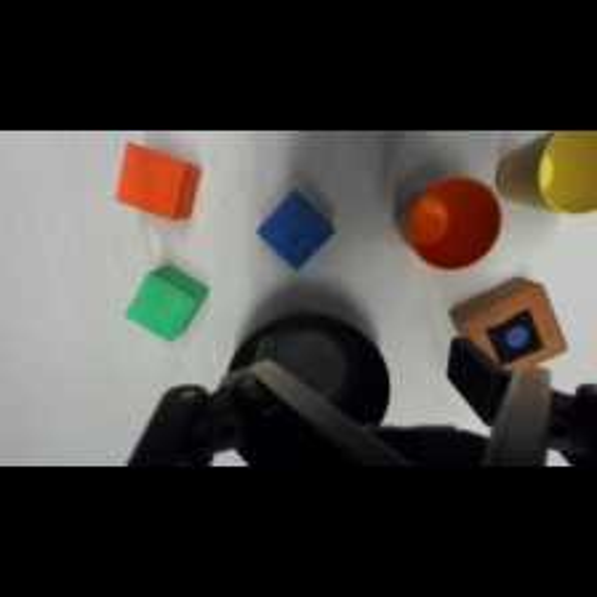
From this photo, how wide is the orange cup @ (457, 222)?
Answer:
~3.6 inches
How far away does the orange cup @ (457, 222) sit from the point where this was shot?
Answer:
~12.9 inches
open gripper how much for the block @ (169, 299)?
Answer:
~2.2 inches
